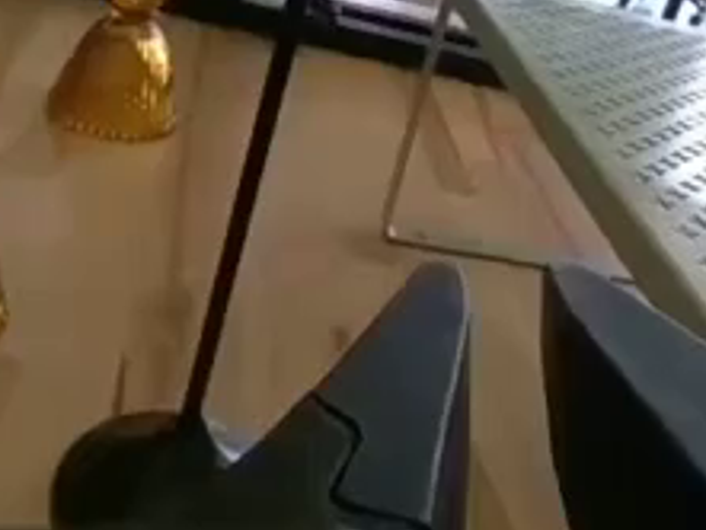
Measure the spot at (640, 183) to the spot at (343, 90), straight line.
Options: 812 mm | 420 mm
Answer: 420 mm
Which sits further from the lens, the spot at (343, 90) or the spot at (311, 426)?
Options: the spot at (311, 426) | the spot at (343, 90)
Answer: the spot at (343, 90)
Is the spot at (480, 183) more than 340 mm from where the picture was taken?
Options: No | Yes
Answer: Yes
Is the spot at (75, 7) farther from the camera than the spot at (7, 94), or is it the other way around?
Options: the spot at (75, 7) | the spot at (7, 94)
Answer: the spot at (75, 7)
